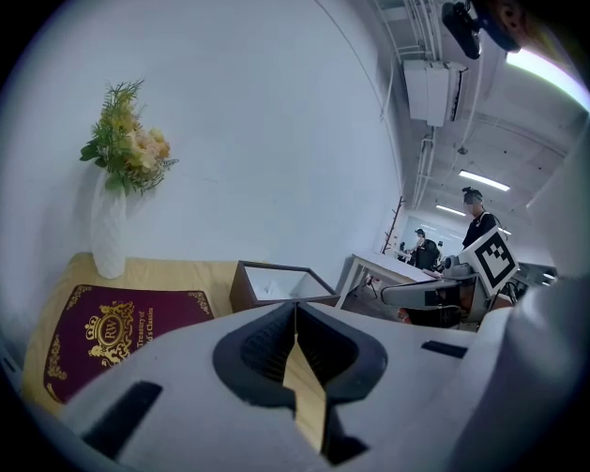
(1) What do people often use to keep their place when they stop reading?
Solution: A bookmark
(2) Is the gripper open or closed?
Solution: The gripper looks closed or nearly closed, with its tips together.
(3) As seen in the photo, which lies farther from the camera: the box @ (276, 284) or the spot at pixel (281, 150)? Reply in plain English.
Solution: The spot at pixel (281, 150) is further.
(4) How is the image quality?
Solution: It is a wide fisheye view with dark corners, cool lighting and a slightly soft look.
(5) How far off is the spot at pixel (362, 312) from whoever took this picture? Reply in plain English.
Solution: Roughly 168.7 cm from the viewpoint.
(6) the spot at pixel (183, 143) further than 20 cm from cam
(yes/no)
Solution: Yes
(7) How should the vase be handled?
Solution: Grip it gently around the body and keep it upright, since it could tip over or break.
